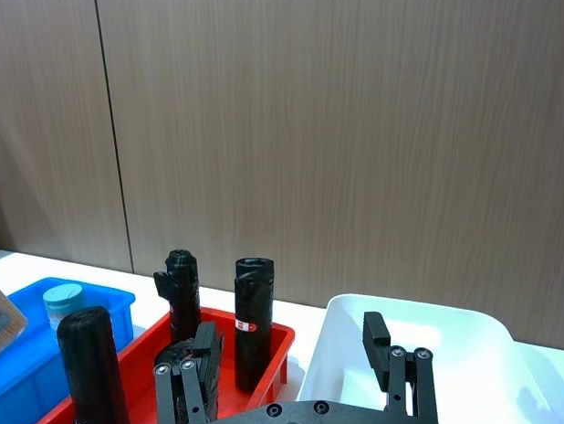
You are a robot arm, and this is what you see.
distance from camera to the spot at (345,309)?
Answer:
17.7 in
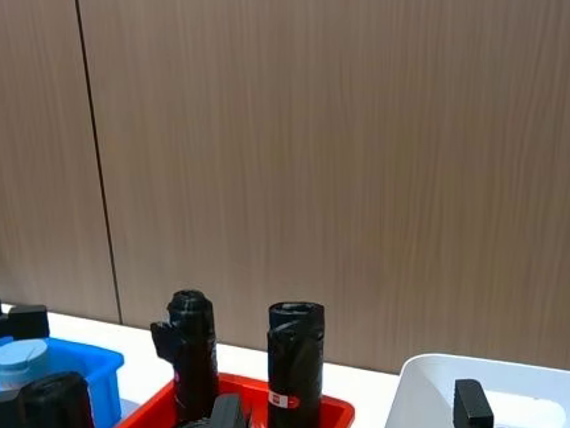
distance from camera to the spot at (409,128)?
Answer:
21.3 in
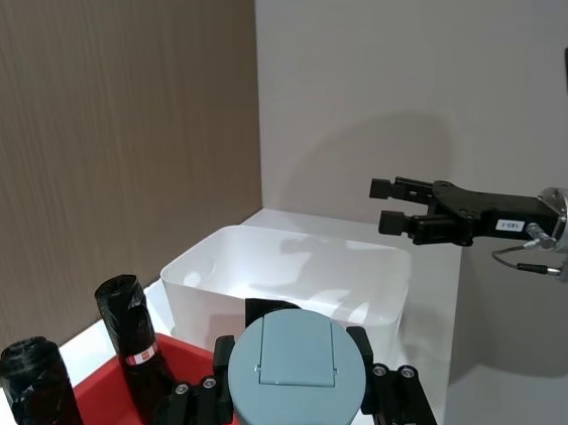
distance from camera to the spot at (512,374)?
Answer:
36.3 in
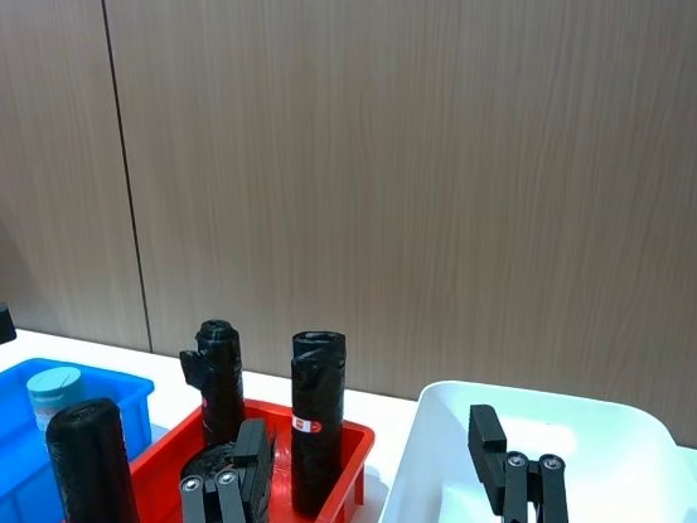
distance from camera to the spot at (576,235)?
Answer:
20.3 in
